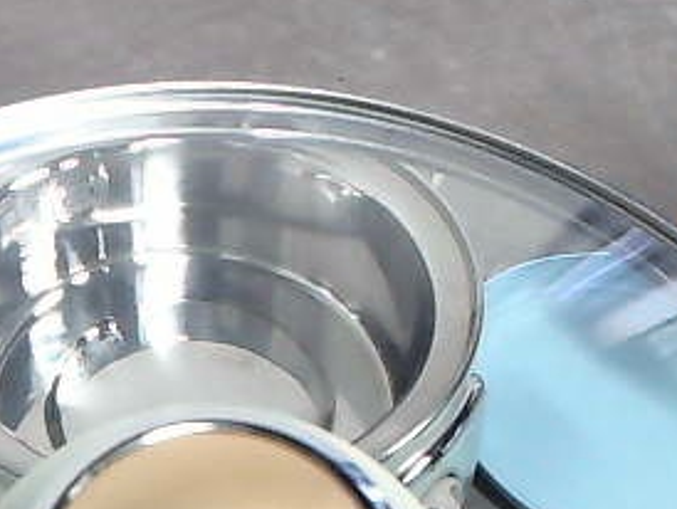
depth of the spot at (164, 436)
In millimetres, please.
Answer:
Maybe 116 mm.
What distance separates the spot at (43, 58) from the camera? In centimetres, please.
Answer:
The depth is 76.8 cm.
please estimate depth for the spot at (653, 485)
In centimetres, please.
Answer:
The spot at (653, 485) sits about 55.3 cm away.
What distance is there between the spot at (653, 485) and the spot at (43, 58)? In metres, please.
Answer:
Estimated: 0.482 m.
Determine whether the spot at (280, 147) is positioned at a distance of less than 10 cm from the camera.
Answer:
no
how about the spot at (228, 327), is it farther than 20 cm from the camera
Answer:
yes
